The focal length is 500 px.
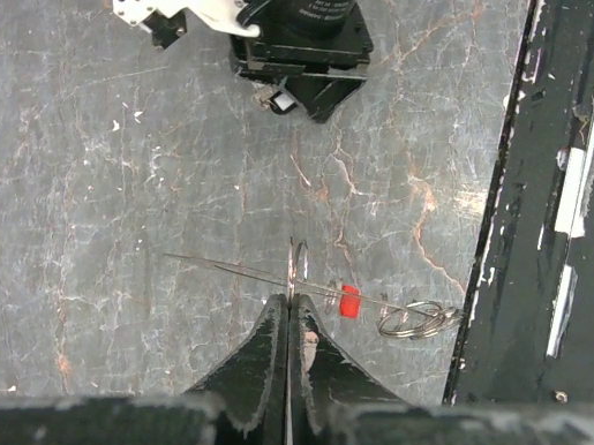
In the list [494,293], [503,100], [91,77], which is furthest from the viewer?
[91,77]

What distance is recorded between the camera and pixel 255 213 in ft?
1.452

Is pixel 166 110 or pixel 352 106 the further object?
pixel 166 110

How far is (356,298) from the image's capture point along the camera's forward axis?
409 millimetres

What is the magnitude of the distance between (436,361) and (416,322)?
0.111 ft

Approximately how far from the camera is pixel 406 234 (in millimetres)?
415

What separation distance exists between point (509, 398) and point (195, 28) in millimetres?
430

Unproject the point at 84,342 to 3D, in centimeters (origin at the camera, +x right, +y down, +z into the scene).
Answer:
(-19.5, 11.1, 45.1)

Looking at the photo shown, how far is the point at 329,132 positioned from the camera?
17.46 inches

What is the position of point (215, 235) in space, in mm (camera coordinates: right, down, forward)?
(-73, 12, 446)

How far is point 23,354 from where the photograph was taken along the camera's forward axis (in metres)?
0.461

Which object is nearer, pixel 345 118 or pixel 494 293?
pixel 494 293

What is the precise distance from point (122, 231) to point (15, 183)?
131 millimetres

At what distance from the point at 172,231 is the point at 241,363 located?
0.377 m

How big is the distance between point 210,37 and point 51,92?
174 millimetres

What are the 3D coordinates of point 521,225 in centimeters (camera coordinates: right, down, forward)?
(18.0, 0.3, 39.8)

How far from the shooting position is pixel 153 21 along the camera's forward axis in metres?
0.301

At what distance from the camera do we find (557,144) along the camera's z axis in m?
0.403

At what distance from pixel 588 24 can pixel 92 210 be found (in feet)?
1.527

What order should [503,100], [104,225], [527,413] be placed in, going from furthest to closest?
1. [104,225]
2. [503,100]
3. [527,413]

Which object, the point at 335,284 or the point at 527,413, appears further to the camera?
the point at 335,284

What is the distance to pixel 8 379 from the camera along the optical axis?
460 mm

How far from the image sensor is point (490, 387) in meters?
0.379
